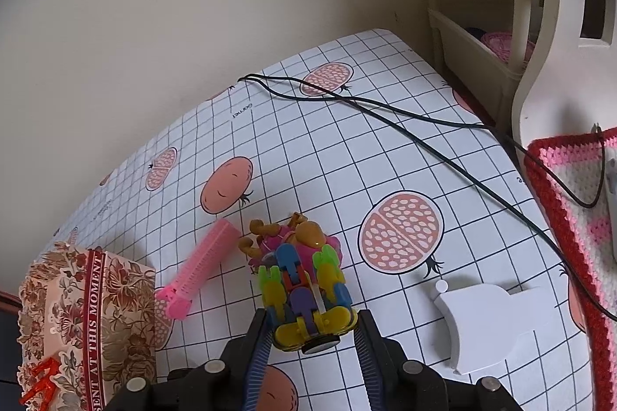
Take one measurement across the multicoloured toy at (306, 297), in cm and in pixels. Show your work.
Physical size ~ 4.3 cm
Edges: (293, 246), (320, 350)
Size in pixels = sqrt((320 - 293)**2 + (350 - 246)**2) = 107 px
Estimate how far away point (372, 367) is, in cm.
7.9
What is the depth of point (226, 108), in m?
0.325
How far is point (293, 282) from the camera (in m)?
0.103
